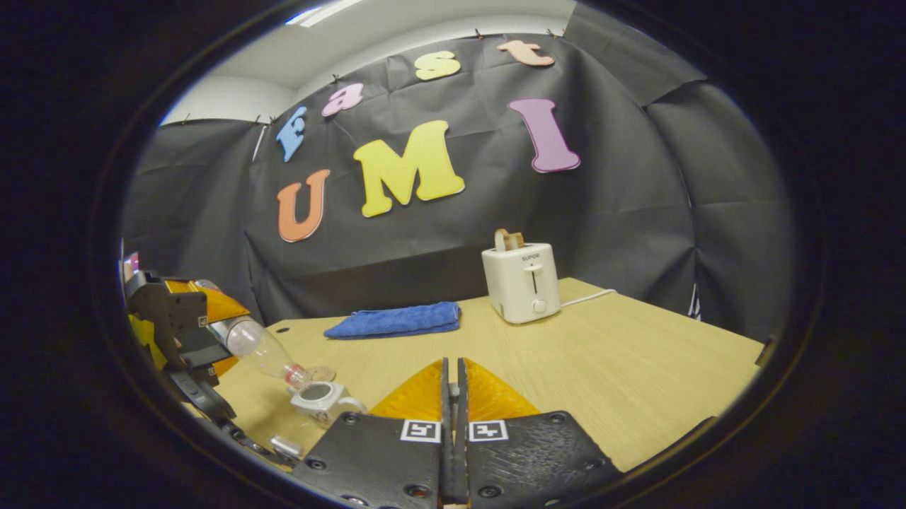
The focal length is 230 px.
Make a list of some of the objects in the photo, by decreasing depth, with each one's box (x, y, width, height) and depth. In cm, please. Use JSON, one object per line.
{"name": "orange letter U", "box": [277, 169, 53, 73], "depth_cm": 76.3}
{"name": "yellow letter M", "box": [353, 120, 112, 97], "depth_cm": 65.3}
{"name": "purple letter I", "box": [508, 98, 72, 74], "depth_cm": 54.4}
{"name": "blue towel", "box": [324, 302, 136, 37], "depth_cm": 48.0}
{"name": "white toaster", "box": [482, 243, 79, 81], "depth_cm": 40.6}
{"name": "white mug", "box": [291, 382, 76, 46], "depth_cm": 14.4}

